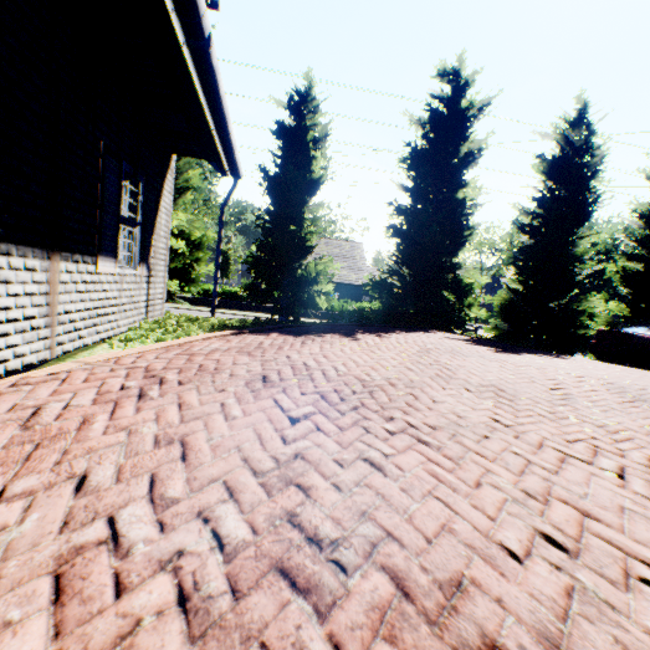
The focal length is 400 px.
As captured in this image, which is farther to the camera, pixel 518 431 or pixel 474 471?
pixel 518 431

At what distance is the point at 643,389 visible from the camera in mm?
5832

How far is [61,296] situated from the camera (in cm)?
436

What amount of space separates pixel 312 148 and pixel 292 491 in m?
13.8

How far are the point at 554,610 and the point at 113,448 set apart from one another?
8.07ft

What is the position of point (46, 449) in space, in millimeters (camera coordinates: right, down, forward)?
(-1685, 754, 2359)

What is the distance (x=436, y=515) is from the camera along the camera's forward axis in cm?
213

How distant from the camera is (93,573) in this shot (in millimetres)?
1460

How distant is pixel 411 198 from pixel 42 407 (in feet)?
52.2

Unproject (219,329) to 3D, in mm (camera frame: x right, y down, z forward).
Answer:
(-2060, 106, 7721)

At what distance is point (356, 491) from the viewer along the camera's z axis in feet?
7.49

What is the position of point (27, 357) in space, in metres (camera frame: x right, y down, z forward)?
(-2.89, 0.32, 3.82)

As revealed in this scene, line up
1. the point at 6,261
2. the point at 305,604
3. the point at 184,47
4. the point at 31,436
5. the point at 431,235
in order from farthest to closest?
the point at 431,235
the point at 184,47
the point at 6,261
the point at 31,436
the point at 305,604

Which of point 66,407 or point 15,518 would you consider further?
point 66,407

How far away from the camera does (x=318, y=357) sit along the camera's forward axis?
5.95 meters

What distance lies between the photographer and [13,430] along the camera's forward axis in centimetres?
255

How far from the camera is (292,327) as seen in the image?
8.90 meters

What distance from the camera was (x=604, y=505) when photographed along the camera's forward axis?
2457 mm

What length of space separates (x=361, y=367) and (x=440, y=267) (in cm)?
1103

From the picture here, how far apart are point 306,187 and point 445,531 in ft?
47.5

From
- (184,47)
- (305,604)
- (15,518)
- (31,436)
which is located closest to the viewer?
(305,604)

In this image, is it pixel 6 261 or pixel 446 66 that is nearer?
pixel 6 261

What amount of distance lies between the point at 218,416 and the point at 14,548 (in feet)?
5.63
